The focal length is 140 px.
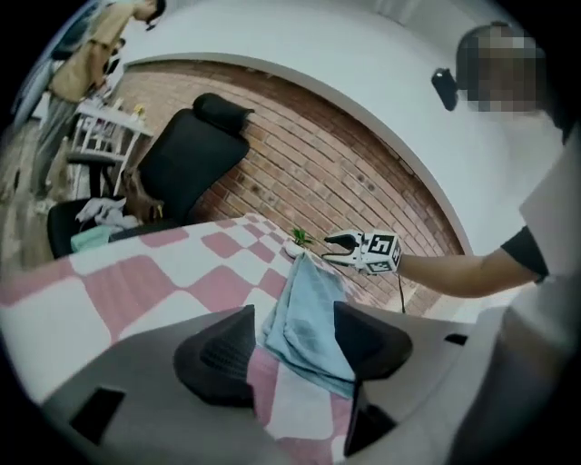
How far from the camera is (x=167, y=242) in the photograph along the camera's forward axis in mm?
158

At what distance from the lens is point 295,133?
0.595 m

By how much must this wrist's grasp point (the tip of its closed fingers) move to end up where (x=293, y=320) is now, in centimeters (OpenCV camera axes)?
(-0.8, 7.9, 8.4)

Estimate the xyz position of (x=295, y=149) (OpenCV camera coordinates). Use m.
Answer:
(0.009, -0.426, 0.611)

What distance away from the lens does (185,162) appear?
47.7cm

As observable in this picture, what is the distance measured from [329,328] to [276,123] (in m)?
0.853

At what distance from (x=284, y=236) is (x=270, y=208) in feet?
0.553

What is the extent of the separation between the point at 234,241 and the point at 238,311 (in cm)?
24.3

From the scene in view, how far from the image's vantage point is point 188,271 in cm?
15.1

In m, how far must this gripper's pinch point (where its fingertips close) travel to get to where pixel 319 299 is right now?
0.215

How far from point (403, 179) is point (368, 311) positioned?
0.842 m

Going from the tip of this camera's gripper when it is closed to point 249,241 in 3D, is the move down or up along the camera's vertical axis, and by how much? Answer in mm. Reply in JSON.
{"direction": "up", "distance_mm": 39}

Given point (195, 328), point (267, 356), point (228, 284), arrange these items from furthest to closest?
point (228, 284)
point (267, 356)
point (195, 328)

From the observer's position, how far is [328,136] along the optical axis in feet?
1.924

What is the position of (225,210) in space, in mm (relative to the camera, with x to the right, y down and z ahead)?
(-364, -136, 683)

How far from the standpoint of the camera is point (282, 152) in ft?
2.021

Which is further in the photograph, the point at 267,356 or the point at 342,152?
the point at 342,152

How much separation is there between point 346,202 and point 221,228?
0.567m

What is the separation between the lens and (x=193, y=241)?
0.202m

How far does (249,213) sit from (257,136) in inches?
16.13

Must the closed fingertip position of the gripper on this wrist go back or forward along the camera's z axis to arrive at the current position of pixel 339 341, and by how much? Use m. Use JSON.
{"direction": "back", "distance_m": 0.034}

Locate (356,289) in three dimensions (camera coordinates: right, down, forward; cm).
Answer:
(30.5, 26.1, 60.7)

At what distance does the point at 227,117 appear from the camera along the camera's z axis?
1.554ft

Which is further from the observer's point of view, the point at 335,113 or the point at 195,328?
the point at 335,113

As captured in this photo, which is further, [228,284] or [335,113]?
[335,113]

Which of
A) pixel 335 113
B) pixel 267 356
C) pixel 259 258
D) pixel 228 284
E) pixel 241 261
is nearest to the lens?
pixel 267 356

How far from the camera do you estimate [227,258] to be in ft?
0.755
